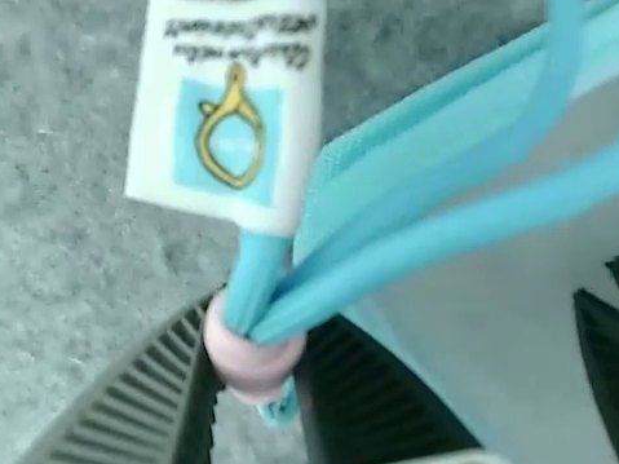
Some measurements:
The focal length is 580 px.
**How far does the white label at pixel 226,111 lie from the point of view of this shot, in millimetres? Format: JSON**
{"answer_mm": 84}

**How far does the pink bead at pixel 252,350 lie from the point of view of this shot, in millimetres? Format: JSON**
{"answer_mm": 102}

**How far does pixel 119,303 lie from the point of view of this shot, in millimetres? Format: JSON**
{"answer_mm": 160}

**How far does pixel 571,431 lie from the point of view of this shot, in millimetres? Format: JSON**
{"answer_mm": 163}

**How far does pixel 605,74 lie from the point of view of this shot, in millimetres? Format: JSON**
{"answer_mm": 132}

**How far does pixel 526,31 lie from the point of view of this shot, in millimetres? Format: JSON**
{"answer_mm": 134}

